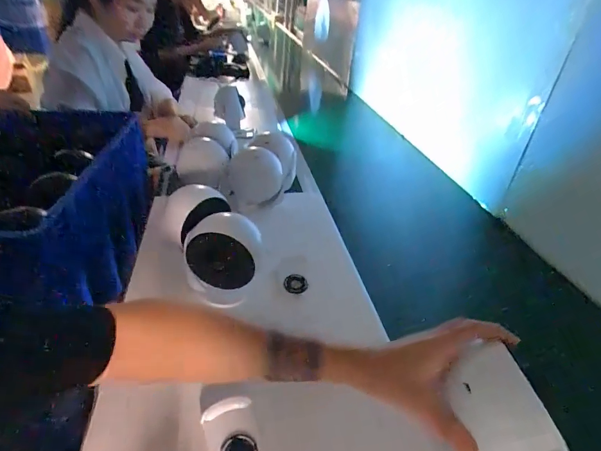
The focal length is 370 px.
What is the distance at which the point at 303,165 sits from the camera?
0.90 meters

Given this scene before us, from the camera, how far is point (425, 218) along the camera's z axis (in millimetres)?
1252

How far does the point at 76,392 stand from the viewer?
32.9 cm

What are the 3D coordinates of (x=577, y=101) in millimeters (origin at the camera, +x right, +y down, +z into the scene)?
(601, -269, 810)

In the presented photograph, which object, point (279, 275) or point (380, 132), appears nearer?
point (279, 275)

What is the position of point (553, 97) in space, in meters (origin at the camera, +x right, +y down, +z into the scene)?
(0.549, -0.276, 0.810)

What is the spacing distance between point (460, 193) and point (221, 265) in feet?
2.99

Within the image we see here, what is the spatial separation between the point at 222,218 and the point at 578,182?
863 mm

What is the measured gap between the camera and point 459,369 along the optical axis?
34.5cm

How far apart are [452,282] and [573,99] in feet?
1.94

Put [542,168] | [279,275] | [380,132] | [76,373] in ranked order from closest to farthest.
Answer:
[76,373], [279,275], [542,168], [380,132]

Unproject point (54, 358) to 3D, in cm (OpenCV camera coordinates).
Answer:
(-21.0, 11.4, 31.9)

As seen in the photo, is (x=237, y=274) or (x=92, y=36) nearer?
(x=237, y=274)

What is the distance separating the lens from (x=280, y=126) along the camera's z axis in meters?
1.33

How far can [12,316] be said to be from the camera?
30.4 centimetres

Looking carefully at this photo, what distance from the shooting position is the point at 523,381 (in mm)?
318

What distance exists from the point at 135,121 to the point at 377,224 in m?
0.84

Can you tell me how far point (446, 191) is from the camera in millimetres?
1206

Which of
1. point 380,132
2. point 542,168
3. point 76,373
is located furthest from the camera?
point 380,132

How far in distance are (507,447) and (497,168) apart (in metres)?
0.84

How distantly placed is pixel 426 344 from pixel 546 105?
0.73 meters

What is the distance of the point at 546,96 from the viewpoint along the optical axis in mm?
813

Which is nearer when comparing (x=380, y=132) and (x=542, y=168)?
(x=542, y=168)
